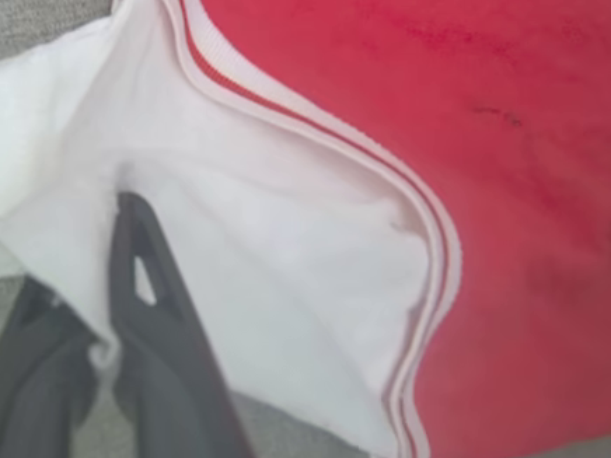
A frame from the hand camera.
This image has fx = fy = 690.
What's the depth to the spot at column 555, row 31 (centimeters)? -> 22.9 cm.
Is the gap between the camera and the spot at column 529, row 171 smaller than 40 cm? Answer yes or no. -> yes
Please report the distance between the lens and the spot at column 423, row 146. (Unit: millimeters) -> I'd estimate 203 mm.
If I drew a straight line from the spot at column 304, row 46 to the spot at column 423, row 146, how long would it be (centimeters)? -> About 4.3 cm apart.
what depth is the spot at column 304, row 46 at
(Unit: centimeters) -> Its depth is about 19.3 cm.
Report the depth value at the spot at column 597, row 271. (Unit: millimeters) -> About 222 mm from the camera.
